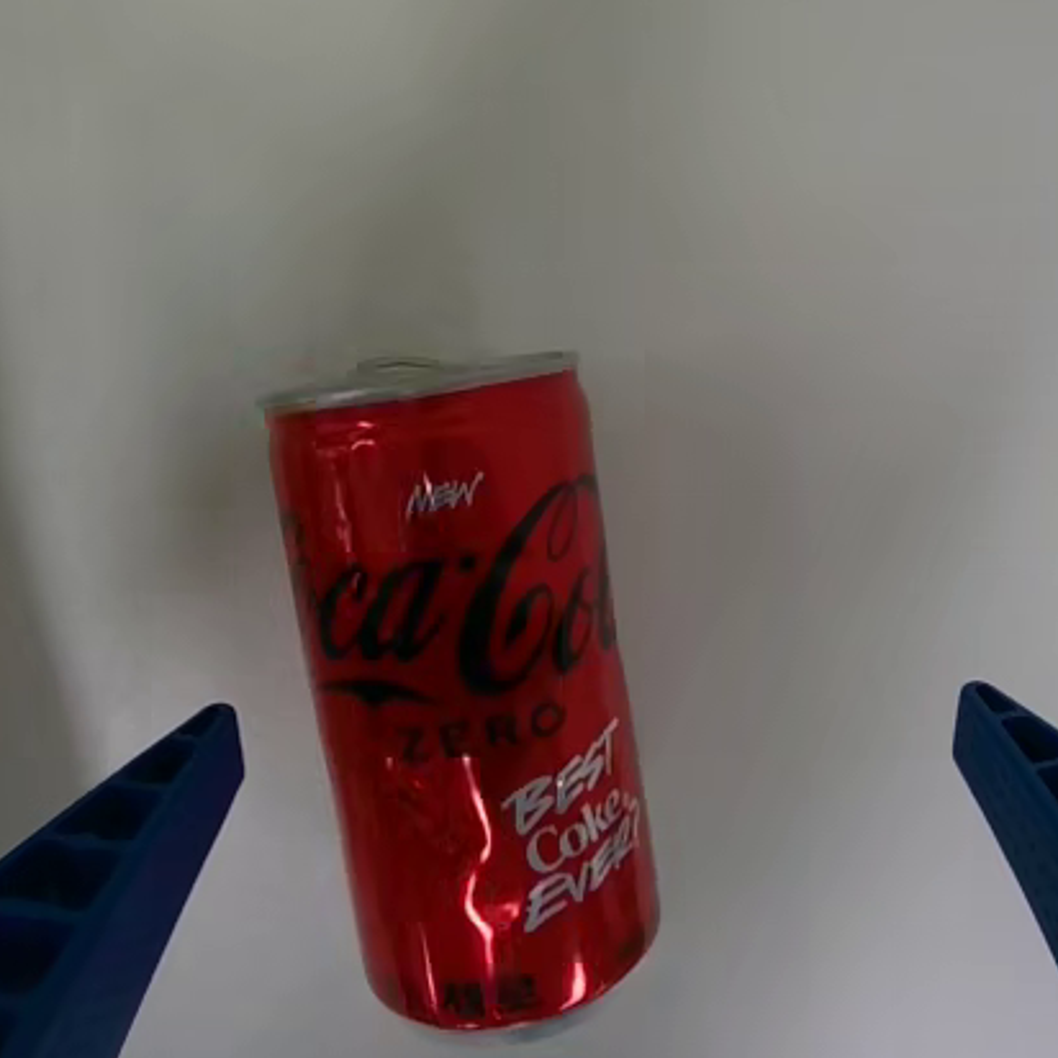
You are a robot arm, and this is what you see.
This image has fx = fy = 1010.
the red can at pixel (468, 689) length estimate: 4.5 in.
